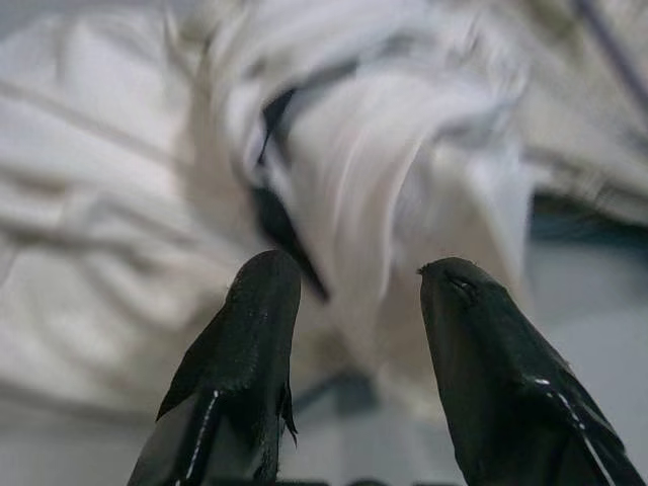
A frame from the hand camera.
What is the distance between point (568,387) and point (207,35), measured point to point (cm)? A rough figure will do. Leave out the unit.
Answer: 20
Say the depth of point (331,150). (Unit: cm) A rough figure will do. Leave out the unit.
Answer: 12
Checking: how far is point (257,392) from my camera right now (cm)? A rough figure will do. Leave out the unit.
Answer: 6
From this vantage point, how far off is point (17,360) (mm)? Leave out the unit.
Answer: 120
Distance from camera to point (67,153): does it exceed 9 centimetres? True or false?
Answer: True.
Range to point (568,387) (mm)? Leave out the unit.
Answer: 61
